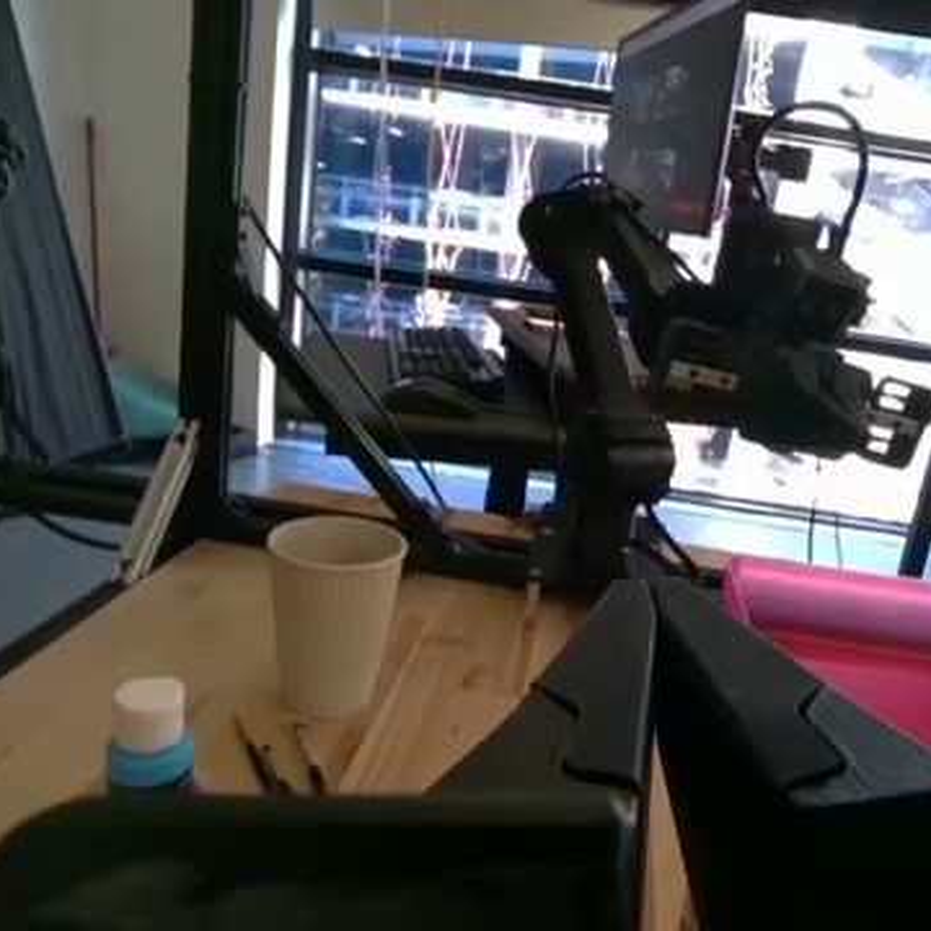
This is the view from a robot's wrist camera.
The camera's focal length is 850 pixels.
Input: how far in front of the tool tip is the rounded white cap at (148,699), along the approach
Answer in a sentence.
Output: Counting only the direction the gripper points, the rounded white cap at (148,699) is ahead of the jaw tips by 0.194 m.
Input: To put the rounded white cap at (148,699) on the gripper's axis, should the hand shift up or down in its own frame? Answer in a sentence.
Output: In the tool frame, pointing straight at the rounded white cap at (148,699) requires the gripper to move down.
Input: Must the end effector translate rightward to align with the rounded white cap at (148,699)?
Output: no
